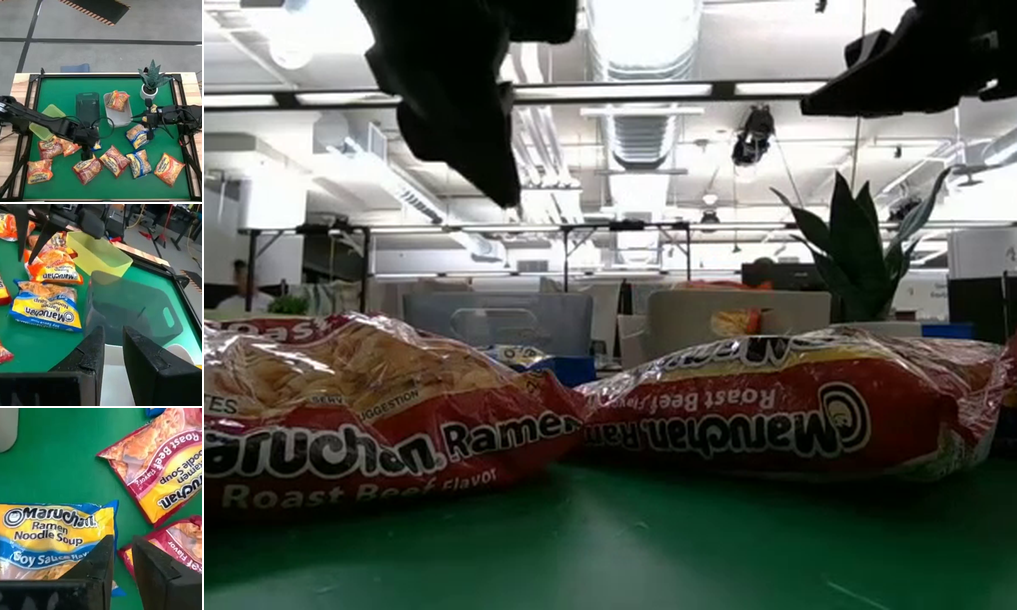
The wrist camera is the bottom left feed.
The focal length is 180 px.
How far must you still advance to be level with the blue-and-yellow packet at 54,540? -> roughly 56mm
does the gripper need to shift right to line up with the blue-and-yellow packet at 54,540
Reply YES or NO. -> NO
